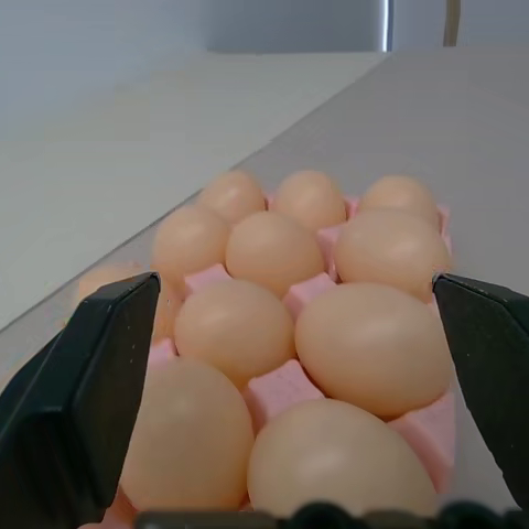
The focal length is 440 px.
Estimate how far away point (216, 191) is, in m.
0.237
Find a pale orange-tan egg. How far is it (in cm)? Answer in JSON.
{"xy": [389, 247], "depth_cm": 15.5}
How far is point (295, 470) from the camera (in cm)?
9.5
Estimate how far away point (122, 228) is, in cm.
30.6
